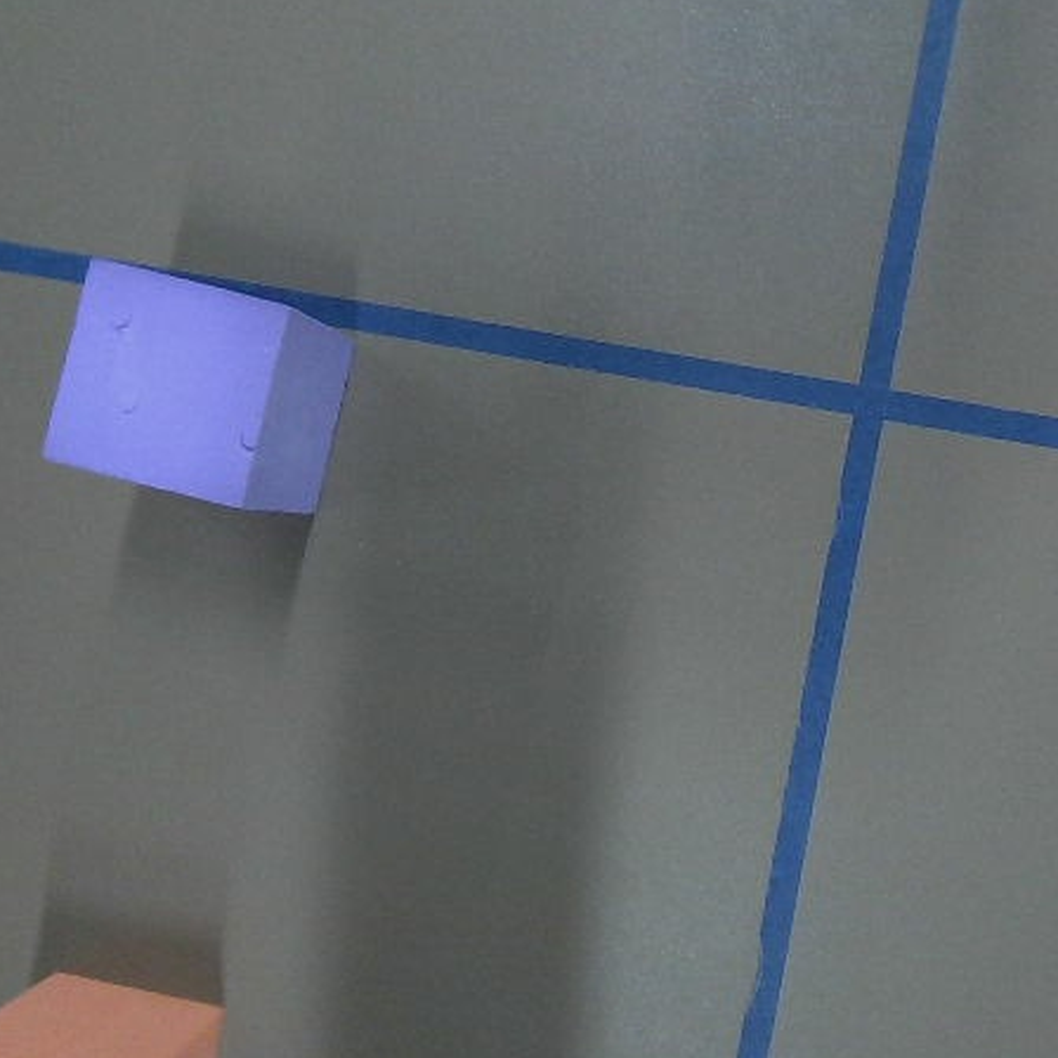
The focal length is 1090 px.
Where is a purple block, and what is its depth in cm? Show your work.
Location: (199, 390)
Edge pixels: (66, 357), (334, 424)
Apparent size = √((334 − 66)² + (424 − 357)²) = 276 px
Real size ≈ 8.0 cm
Distance = focal length × real size / apparent size = 1090 × 8.0 / 276 = 31.6 cm
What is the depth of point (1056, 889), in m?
0.355
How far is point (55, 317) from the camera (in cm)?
37.2
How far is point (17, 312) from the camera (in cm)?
37.3
